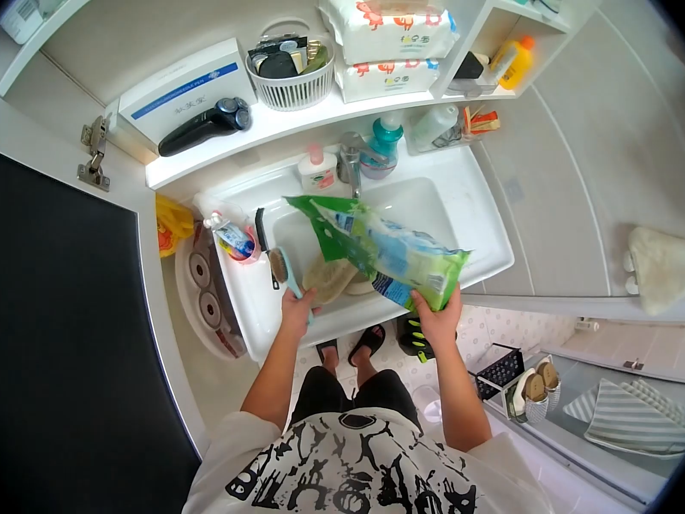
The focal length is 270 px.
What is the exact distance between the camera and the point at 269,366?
0.488 metres

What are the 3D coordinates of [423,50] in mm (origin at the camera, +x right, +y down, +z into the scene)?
(109, -267, 254)

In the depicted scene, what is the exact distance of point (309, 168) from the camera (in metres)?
0.602

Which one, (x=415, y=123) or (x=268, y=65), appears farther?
(x=415, y=123)

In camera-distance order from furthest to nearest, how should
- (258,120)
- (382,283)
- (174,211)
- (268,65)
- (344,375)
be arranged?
(344,375), (174,211), (382,283), (258,120), (268,65)

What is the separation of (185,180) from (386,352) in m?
1.342

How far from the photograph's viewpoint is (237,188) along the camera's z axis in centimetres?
64.0

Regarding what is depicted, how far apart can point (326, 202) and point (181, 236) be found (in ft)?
1.684

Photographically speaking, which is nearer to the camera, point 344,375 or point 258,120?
point 258,120

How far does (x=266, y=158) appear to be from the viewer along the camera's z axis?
1.997ft

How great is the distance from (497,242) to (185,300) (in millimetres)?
903

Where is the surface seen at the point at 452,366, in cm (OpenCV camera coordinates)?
(19.9, 19.7, 41.8)

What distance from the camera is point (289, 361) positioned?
523 mm

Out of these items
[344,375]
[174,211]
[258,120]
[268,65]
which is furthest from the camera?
[344,375]

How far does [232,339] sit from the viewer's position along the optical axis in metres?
0.816

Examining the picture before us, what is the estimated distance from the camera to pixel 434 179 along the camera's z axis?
746 mm

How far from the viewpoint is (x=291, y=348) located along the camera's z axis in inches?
21.40

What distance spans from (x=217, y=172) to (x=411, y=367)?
142.2 centimetres

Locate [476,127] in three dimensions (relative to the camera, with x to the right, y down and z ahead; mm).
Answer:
(392, -372, 629)

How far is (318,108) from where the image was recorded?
35.6 centimetres

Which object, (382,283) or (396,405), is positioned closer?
(382,283)

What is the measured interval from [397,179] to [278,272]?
445 millimetres

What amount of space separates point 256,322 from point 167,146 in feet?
1.578
